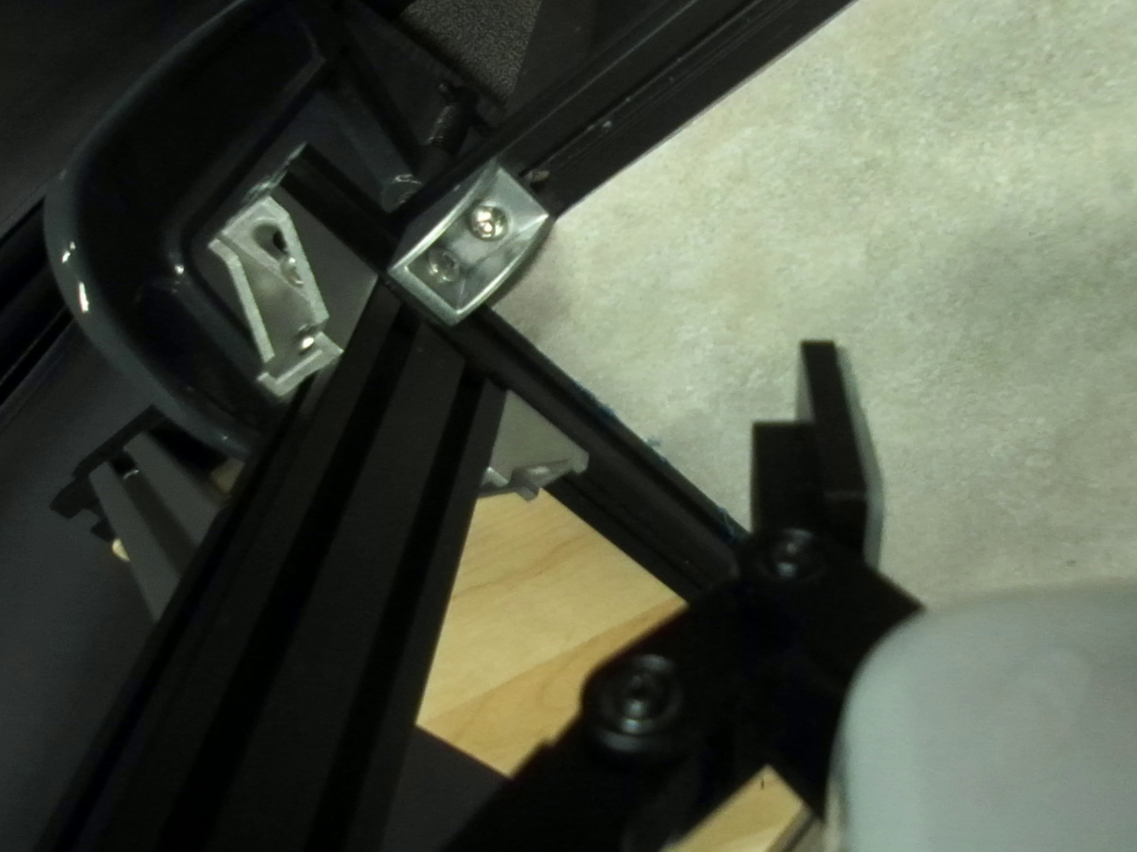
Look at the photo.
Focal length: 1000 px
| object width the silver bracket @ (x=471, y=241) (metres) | 0.023 |
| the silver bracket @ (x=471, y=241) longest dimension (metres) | 0.035 |
